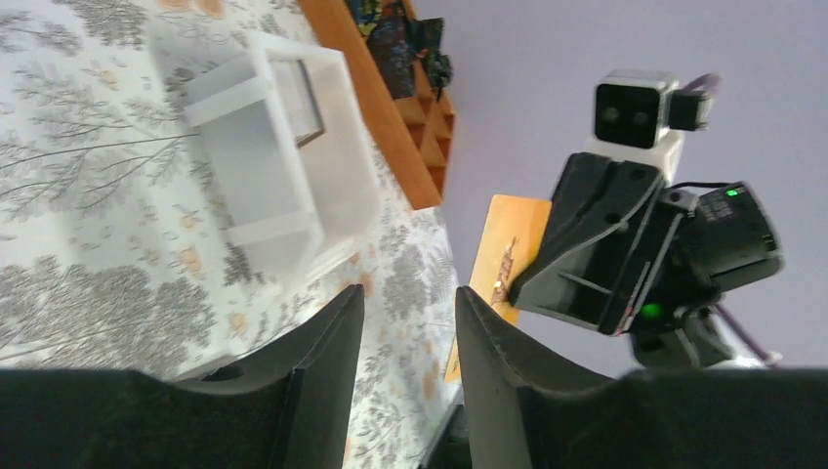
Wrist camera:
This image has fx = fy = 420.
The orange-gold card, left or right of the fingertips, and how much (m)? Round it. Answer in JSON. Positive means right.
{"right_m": 0.05}

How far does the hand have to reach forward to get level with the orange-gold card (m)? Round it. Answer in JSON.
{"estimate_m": 0.05}

